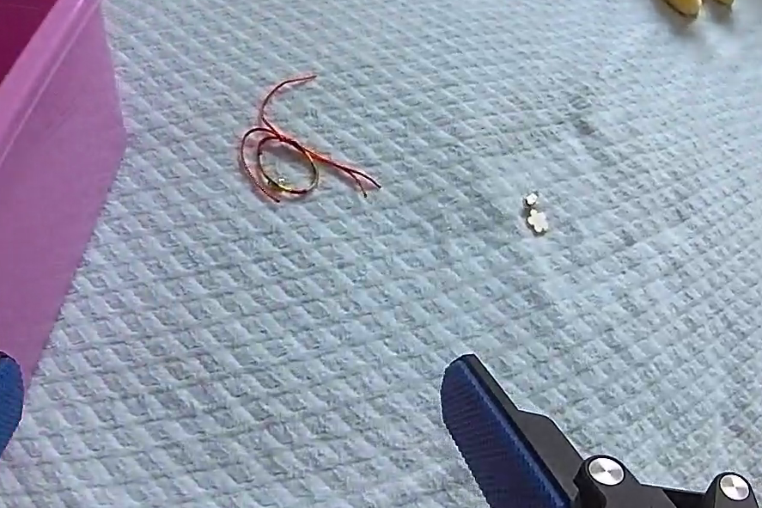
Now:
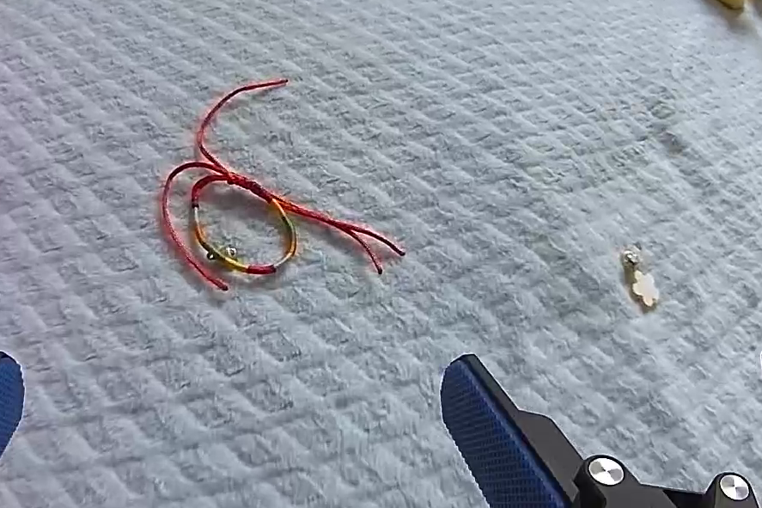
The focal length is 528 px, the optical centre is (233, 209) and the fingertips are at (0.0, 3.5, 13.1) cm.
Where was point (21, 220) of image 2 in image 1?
[151, 159]
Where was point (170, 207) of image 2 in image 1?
[245, 154]
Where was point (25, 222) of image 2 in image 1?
[153, 160]
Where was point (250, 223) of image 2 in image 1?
[292, 165]
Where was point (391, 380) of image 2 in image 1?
[369, 256]
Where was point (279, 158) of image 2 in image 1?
[309, 126]
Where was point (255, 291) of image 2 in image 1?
[295, 203]
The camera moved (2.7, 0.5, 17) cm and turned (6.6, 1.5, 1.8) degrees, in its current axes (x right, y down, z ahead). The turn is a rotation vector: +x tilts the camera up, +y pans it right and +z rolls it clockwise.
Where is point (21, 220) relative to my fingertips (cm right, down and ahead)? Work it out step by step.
In image 1: (151, 159)
Lens distortion: too large to triangulate
Depth by eye ≈ 24.3 cm
Right of the camera ≈ -10.3 cm
Down from the camera ≈ 0.5 cm
From the fingertips = (right, down, depth) - fingertips = (-10.3, 0.5, 24.3) - (0.0, 3.5, 13.1) = (-10.3, -3.0, 11.2) cm
Between the fingers? no
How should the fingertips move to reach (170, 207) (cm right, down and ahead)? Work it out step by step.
In image 1: (245, 154)
Lens distortion: small
With the camera's turn undone = (245, 154) rotated by (-6.6, -1.5, -1.8) degrees = (230, 215)
Disparity in x = 230 - 170 = 60 px
Pixels from centre = 230 - 233 = -3 px
Depth = (focal length * move right - pixels from centre * move ahead) / disparity = (528 * 2.7 - (-3) * 17) / 60 = (1425.6 - (-51)) / 60 = 1476.6 / 60 = 24.6 cm
Right of the camera = (x - centre x) * depth / focal length = (170 - 233) * 24.6 / 528 = -2.9 cm
Down from the camera = (y - centre y) * depth / focal length = (207 - 209) * 24.6 / 528 = -0.1 cm
From the fingertips = (right, down, depth) - fingertips = (-2.9, -0.1, 24.6) - (0.0, 3.5, 13.1) = (-2.9, -3.6, 11.5) cm
Between the fingers? no
